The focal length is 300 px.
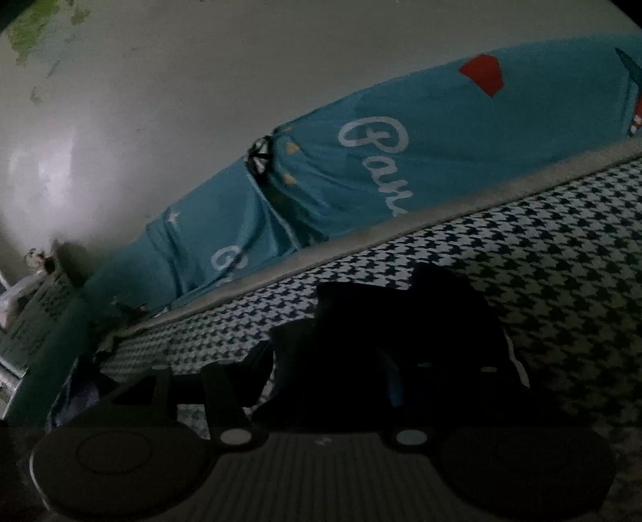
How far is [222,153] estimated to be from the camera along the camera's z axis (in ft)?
1.57

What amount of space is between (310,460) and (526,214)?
331 mm

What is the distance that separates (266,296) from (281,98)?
0.31m

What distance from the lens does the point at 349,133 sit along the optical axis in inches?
13.68

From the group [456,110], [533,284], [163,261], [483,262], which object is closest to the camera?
[533,284]

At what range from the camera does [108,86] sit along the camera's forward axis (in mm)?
393

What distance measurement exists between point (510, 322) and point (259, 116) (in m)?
0.45

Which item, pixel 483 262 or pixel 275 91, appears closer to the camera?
pixel 483 262

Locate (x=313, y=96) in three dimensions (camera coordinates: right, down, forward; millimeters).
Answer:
(-15, -279, 401)

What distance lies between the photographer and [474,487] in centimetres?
3.8

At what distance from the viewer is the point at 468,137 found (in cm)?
30.8

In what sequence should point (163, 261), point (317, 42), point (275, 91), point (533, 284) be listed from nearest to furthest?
point (533, 284)
point (317, 42)
point (275, 91)
point (163, 261)

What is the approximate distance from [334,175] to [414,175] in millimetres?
103

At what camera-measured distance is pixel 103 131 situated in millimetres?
459

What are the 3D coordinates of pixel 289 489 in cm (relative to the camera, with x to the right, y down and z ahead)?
(-0.6, 3.7, 4.3)

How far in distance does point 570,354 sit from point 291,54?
1.636 feet

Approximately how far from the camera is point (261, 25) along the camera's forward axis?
1.085 ft

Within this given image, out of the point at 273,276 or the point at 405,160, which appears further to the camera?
the point at 273,276

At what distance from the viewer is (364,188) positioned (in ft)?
1.22

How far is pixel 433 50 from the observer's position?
0.32 meters

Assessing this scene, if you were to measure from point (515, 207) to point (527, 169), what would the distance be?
6.9cm

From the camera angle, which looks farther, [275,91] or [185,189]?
[185,189]

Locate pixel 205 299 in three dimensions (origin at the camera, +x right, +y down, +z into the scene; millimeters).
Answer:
(-208, 38, 503)
